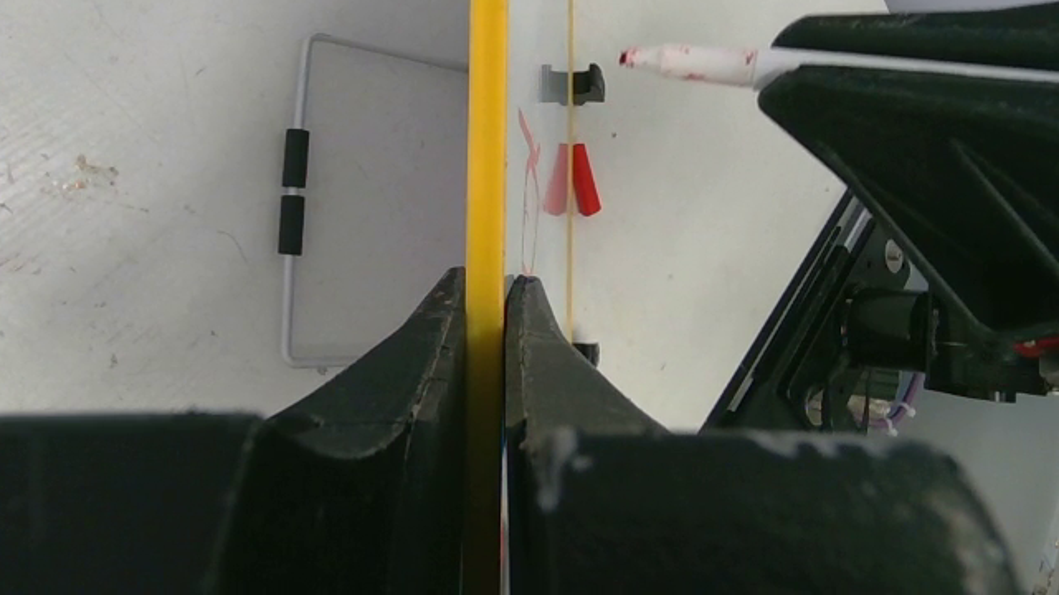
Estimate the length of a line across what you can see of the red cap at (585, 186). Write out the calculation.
Physical size ~ 4.3 cm
Edges: (578, 143), (590, 215)
Size in the image = sqrt((590 - 578)**2 + (215 - 143)**2) = 73 px
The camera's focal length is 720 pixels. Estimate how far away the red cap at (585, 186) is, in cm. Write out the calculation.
Depth = focal length * physical size / size in the image = 720 * 4.3 / 73 = 42.4 cm
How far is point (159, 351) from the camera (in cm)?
28.9
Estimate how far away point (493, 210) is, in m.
0.12
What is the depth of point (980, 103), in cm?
13.2
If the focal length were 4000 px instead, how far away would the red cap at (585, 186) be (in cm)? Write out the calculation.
Depth = focal length * physical size / size in the image = 4000 * 4.3 / 73 = 235.6 cm
